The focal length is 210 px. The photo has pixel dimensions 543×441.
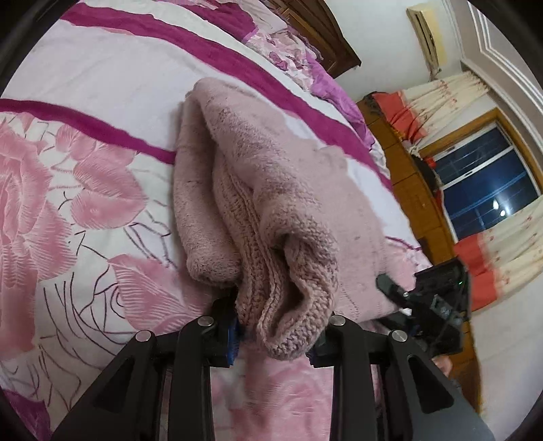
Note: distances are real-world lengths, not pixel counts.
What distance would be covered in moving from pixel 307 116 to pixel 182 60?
0.31 meters

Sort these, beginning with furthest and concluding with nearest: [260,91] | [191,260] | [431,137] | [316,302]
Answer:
[431,137], [260,91], [191,260], [316,302]

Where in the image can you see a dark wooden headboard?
(322,34)

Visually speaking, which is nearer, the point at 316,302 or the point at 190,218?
the point at 316,302

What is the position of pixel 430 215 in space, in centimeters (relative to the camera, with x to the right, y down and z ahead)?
(130.4, -10.4, 134.3)

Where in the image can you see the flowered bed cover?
(85, 170)

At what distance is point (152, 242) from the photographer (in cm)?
9.0

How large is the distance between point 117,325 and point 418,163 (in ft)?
7.00

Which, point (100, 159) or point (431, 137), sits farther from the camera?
point (431, 137)

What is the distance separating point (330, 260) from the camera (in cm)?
7.1

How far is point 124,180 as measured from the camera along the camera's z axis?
90 millimetres

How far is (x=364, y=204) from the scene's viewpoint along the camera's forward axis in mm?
236

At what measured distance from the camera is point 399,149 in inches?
62.91

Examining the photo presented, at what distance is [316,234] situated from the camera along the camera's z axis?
0.227 ft

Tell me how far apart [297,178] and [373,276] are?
0.478 ft

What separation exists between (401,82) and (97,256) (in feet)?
9.29

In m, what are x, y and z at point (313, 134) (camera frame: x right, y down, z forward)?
(0.081, -0.182, 0.373)

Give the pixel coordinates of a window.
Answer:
(485,180)

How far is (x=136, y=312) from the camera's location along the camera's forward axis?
70mm

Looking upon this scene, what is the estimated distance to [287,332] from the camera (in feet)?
0.22

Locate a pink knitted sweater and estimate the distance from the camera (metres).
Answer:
(272, 170), 0.081 metres
